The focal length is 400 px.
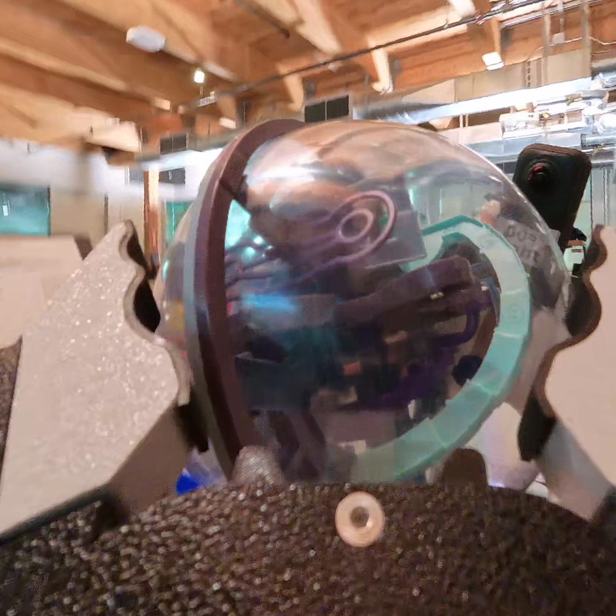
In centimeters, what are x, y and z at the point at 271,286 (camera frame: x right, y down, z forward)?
(-1.0, -0.8, 11.8)

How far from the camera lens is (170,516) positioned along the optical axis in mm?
58

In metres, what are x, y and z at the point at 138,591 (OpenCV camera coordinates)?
(-0.018, 0.030, 0.053)

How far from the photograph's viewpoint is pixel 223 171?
120mm

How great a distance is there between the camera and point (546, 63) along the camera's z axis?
2917 millimetres

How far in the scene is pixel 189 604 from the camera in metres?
0.05

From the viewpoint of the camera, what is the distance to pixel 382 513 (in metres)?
0.06

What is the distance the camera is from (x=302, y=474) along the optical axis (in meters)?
0.11

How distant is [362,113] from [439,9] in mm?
1216

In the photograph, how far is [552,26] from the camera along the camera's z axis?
317.2 cm

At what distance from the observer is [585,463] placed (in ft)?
0.20

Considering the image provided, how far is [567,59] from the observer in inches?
111.06

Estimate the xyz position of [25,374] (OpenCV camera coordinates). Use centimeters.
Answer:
(-5.0, 1.0, 8.4)
